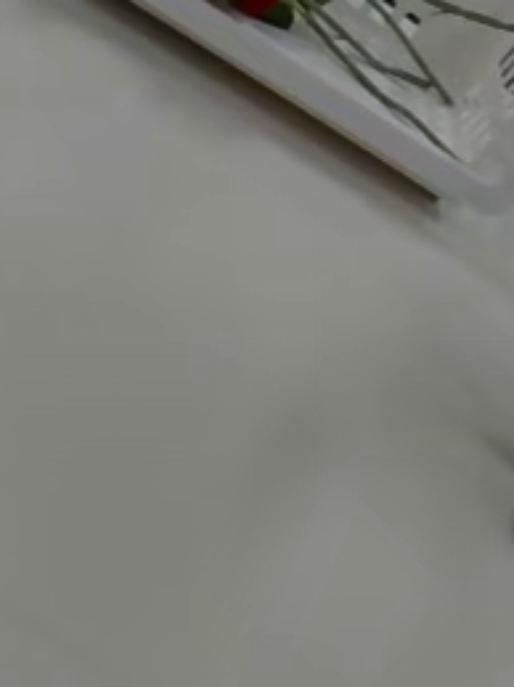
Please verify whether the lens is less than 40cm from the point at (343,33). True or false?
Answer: False.
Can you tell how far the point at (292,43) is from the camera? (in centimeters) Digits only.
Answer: 80.8
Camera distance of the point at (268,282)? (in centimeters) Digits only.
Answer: 56.0
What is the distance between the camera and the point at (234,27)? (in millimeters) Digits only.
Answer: 680
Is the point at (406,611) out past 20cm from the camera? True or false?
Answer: True.
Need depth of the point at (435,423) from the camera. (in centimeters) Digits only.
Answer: 55.1
